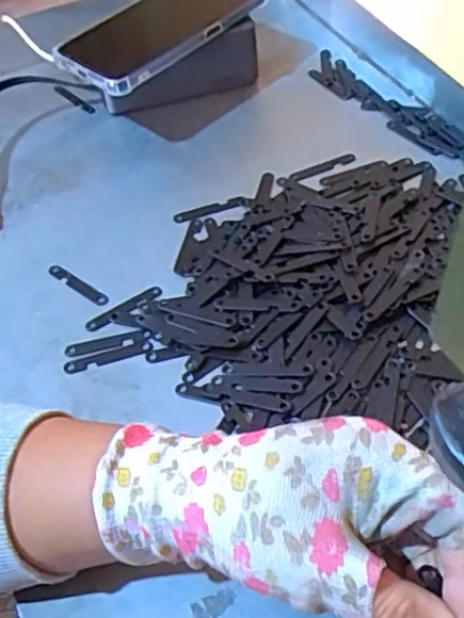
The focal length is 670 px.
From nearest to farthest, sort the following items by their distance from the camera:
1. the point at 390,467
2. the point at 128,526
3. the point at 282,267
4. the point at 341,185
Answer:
the point at 390,467 → the point at 128,526 → the point at 282,267 → the point at 341,185

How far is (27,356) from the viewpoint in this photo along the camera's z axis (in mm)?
404

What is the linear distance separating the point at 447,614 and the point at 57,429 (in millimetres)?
172

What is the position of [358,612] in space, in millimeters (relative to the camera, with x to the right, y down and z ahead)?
(43, 104, 218)

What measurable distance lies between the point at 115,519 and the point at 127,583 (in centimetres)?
7.4

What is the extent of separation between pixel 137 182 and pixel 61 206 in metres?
0.058

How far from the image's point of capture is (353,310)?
396mm

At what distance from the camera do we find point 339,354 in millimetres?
379

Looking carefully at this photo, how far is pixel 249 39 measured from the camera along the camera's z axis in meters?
0.568

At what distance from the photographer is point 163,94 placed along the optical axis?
564mm

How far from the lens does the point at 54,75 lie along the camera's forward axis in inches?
22.65

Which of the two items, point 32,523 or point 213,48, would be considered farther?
point 213,48

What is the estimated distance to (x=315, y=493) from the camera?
22.4 cm

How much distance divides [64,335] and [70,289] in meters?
0.039

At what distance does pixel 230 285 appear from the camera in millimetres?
418

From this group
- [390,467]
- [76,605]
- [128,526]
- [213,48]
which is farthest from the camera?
[213,48]

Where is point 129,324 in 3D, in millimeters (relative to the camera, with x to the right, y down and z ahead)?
(-62, 10, 410)

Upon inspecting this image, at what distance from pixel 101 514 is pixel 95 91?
411 mm

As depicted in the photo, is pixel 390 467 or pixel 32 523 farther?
pixel 32 523

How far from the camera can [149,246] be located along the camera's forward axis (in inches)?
17.98

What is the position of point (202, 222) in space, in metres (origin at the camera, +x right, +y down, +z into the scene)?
(-0.020, -0.058, 0.469)

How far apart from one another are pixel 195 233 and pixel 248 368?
0.392 ft

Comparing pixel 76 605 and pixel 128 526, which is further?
pixel 76 605
